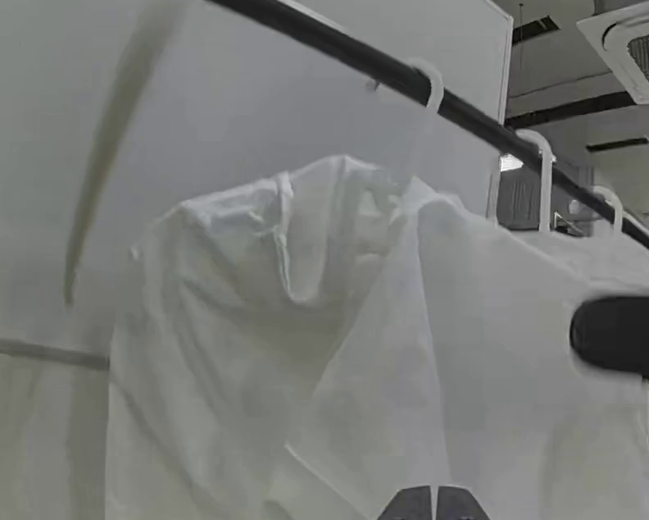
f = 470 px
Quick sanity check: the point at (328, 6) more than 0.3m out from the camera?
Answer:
Yes.
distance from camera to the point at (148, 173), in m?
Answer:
0.513m.
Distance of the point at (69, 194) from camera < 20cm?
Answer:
No.
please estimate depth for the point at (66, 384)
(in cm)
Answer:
44.4cm.
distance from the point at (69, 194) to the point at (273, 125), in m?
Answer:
0.265m.
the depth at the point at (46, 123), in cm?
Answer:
45.5cm.
